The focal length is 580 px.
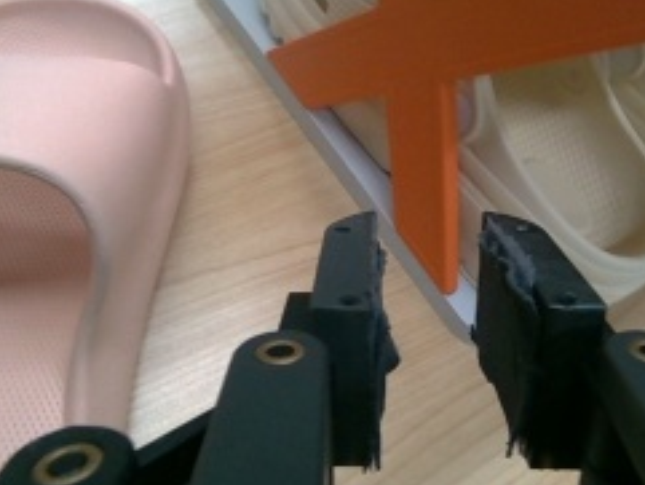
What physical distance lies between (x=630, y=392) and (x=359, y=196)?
20.5 cm

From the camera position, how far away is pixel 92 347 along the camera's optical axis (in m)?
0.184

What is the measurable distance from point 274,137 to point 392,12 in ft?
0.307

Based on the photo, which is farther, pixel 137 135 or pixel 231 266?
pixel 231 266

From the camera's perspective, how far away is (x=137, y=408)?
8.04 inches

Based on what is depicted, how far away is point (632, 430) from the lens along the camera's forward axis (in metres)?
0.062

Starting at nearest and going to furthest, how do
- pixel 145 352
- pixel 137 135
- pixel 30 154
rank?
pixel 30 154
pixel 137 135
pixel 145 352

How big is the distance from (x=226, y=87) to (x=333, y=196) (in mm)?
76

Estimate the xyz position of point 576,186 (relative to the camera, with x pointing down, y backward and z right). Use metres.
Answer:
(-0.025, -0.251, 0.113)

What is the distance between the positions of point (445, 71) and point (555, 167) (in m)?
0.093

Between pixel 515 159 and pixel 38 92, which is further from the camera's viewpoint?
pixel 515 159

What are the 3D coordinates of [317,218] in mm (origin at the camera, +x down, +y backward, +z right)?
(-11, -260, -2)

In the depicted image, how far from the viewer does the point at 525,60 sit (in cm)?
16.5

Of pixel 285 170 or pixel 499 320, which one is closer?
pixel 499 320

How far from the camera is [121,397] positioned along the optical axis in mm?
199

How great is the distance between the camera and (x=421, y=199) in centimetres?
22.8

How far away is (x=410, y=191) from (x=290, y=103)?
0.278ft

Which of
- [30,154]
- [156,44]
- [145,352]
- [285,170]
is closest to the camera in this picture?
[30,154]

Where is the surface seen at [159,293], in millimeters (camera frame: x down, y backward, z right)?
(19, -226, -61)

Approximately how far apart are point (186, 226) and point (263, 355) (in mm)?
177

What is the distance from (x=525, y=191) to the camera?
0.213 meters

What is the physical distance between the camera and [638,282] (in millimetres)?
220

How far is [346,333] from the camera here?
8.0cm
